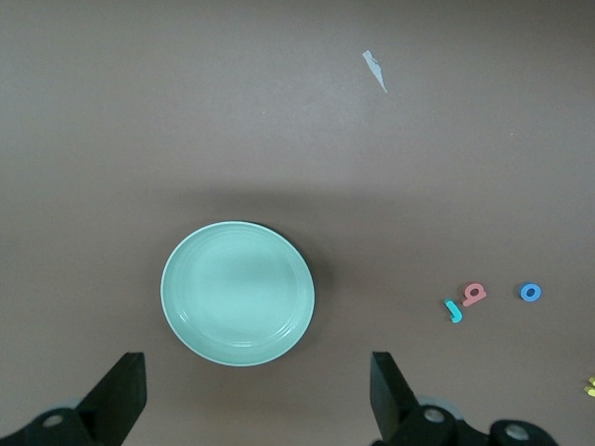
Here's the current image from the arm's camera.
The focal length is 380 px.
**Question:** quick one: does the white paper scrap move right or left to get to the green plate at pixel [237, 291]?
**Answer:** Left

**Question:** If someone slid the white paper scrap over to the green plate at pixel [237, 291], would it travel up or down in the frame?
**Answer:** Down

